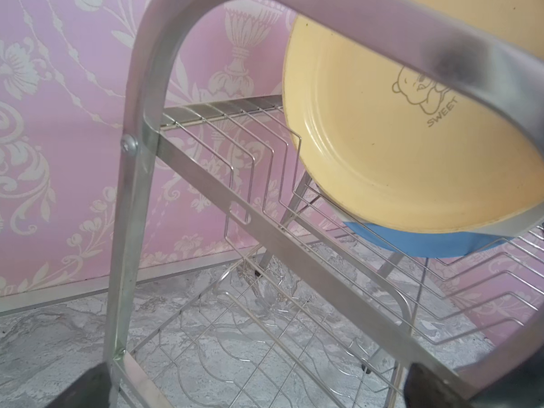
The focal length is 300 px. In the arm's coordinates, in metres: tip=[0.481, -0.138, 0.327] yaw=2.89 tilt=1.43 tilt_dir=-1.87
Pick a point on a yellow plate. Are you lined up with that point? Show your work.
Yellow plate: at (409, 154)
Where the gripper would land if it went straight down: below the image
Error right in the image ≈ 0.111 m
Error up in the image ≈ 0.155 m
Image right, in the arm's axes = (cos(yaw), sin(yaw)) = (cos(2.89), sin(2.89)) = (-0.969, 0.249)
Image up, in the arm's axes = (-sin(yaw), cos(yaw)) = (-0.249, -0.969)
Move = error right × image right + error up × image up = 0.111 × (-0.969, 0.249) + 0.155 × (-0.249, -0.969) = (-0.146, -0.123) m
New position = tip + move = (0.481, -0.138) + (-0.146, -0.123) = (0.335, -0.261) m
Distance to move = √((-0.146)² + (-0.123)²) = 0.191 m
Lined up (within 0.02 m)? 0.191 ≥ 0.02, so no
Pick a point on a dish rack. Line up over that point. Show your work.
Dish rack: at (261, 382)
Where the gripper would land if it went straight down: below the image
Error right in the image ≈ 0.123 m
Error up in the image ≈ 0.164 m
Image right, in the arm's axes = (cos(yaw), sin(yaw)) = (cos(2.89), sin(2.89)) = (-0.969, 0.249)
Image up, in the arm's axes = (-sin(yaw), cos(yaw)) = (-0.249, -0.969)
Move = error right × image right + error up × image up = 0.123 × (-0.969, 0.249) + 0.164 × (-0.249, -0.969) = (-0.160, -0.128) m
New position = tip + move = (0.481, -0.138) + (-0.160, -0.128) = (0.321, -0.266) m
Distance to move = √((-0.160)² + (-0.128)²) = 0.205 m
Lined up before moving (within 0.02 m)? 0.205 ≥ 0.02, so no
